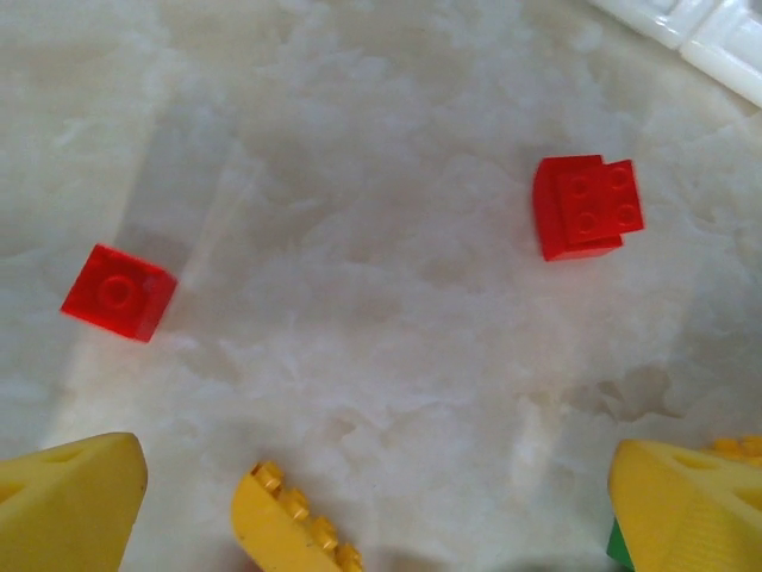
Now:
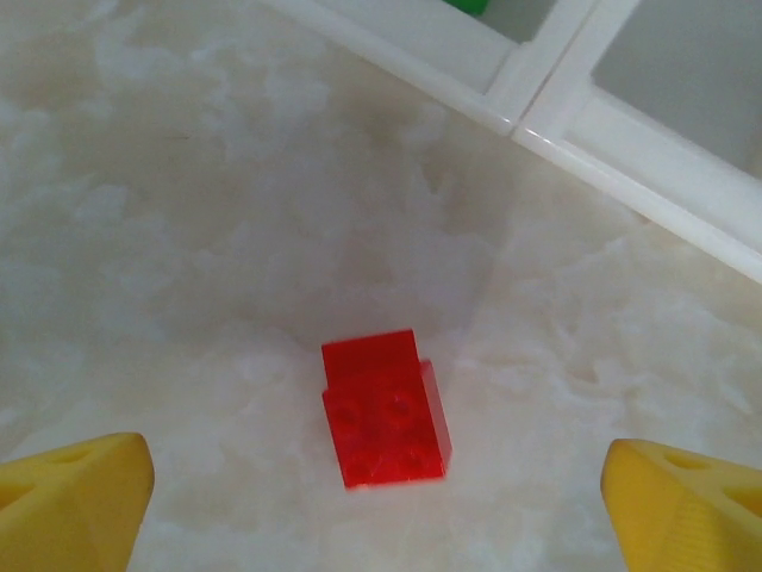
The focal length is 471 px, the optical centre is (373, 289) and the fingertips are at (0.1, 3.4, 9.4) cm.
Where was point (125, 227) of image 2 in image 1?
[386, 86]
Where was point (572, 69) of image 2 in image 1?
out of view
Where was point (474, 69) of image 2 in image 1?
out of view
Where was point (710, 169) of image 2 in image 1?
out of view
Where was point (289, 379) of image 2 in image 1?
[502, 198]
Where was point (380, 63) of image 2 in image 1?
out of view
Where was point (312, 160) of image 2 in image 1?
[511, 53]
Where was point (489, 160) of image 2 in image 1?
[634, 63]
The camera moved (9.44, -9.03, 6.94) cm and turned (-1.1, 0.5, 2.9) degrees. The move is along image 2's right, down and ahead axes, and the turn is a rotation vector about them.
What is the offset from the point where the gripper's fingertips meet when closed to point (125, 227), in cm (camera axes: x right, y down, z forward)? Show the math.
Same point in image 1: (386, 86)
Lens distortion: small
Corrected for the turn = (386, 86) rotated by (1.1, -0.5, -2.9) degrees = (371, 75)
Parallax in x = 371 - 125 = 246 px
Pixels from centre = 371 - 373 = -2 px
Depth = (focal length * move right - pixels from centre * move ahead) / parallax = (471 * 9.44 - (-2) * 6.94) / 246 = (4446.24 - (-13.88)) / 246 = 4460.12 / 246 = 18.1 cm
Right of the camera = (x - centre x) * depth / focal length = (125 - 373) * 18.1 / 471 = -9.5 cm
Down from the camera = (y - centre y) * depth / focal length = (227 - 289) * 18.1 / 471 = -2.4 cm
From the fingertips = (right, down, depth) - fingertips = (-9.5, -2.4, 18.1) - (0.1, 3.4, 9.4) = (-9.6, -5.8, 8.7) cm
Is that point where the fingertips would close? no
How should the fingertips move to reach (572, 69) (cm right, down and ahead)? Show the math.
Same point in image 1: out of view, so can't triangulate
Estimated depth ~ 15.5 cm
Right of the camera = (x - centre x) * depth / focal length = (572 - 373) * 15.5 / 471 = 6.5 cm
Down from the camera = (y - centre y) * depth / focal length = (69 - 289) * 15.5 / 471 = -7.2 cm
From the fingertips = (right, down, depth) - fingertips = (6.5, -7.2, 15.5) - (0.1, 3.4, 9.4) = (6.4, -10.6, 6.1) cm
Is that point where the fingertips would close? no
